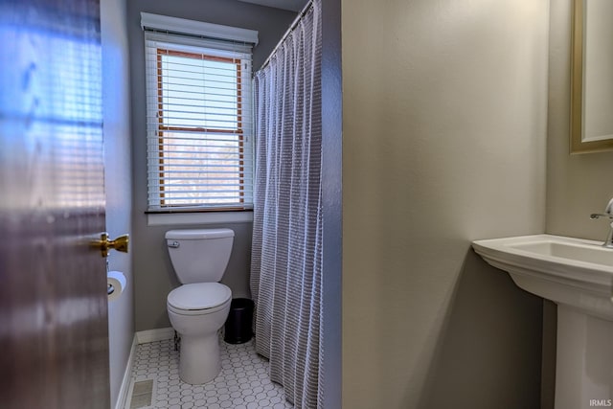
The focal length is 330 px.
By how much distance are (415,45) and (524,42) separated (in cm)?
55

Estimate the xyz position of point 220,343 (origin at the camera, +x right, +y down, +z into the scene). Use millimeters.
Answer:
(-617, 1000, 2352)

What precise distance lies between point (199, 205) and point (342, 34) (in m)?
1.78

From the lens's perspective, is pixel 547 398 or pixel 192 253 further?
pixel 192 253

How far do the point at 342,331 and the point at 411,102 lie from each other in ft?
2.66

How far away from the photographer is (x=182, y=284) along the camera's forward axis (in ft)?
7.59

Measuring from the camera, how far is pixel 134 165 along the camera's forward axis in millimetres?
2311

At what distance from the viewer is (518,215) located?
1.34 m

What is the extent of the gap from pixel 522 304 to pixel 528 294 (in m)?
0.05

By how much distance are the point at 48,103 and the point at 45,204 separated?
150 millimetres

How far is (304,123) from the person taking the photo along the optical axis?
1621mm

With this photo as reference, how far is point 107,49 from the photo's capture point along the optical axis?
1476 mm

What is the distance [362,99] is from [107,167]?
115 cm

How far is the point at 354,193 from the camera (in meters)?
1.06

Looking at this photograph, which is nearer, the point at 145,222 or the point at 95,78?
the point at 95,78

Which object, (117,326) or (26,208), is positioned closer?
(26,208)

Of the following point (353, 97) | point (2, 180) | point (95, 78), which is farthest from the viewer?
point (353, 97)

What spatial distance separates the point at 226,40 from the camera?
96.1 inches

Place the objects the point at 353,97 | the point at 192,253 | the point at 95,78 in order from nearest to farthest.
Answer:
the point at 95,78, the point at 353,97, the point at 192,253

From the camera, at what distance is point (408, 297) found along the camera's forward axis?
1.15m

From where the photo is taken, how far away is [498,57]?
1.28m

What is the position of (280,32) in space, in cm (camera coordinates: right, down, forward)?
(-21, -140, 265)

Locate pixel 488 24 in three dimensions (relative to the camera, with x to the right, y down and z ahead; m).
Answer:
(0.70, -0.69, 1.25)
